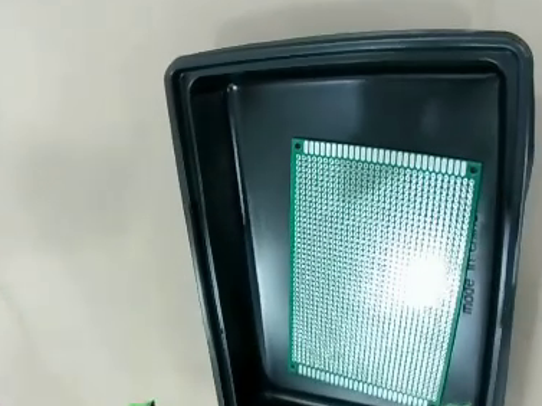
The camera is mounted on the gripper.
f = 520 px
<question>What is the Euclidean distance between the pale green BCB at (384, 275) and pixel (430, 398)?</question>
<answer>approx 65 millimeters</answer>
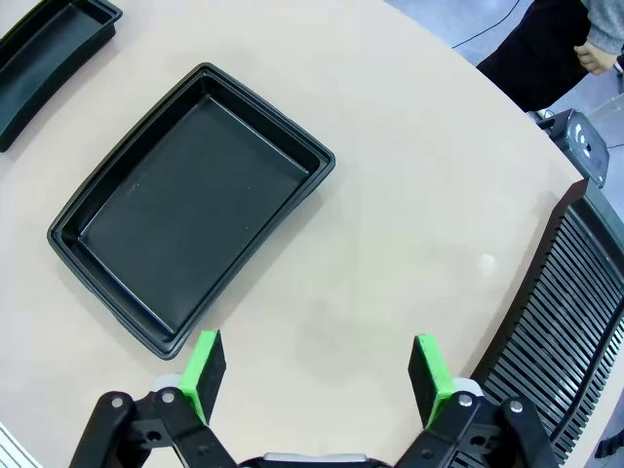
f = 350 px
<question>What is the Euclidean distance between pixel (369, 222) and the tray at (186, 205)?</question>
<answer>approx 146 millimeters</answer>
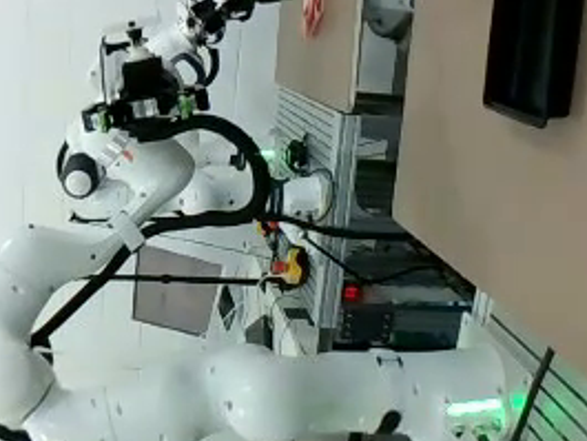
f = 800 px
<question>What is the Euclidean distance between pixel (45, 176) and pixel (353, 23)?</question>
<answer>approx 1731 millimeters</answer>
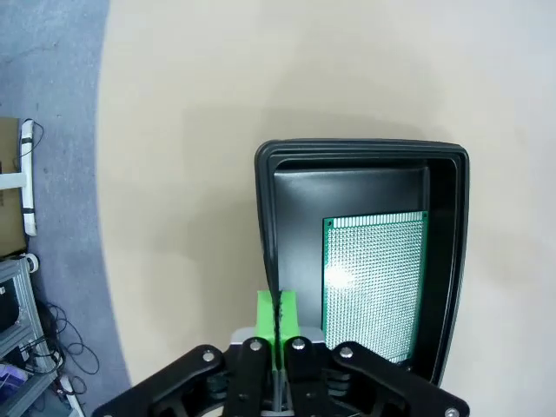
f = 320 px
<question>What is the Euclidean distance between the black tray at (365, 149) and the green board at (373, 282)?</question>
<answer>approx 81 millimeters</answer>
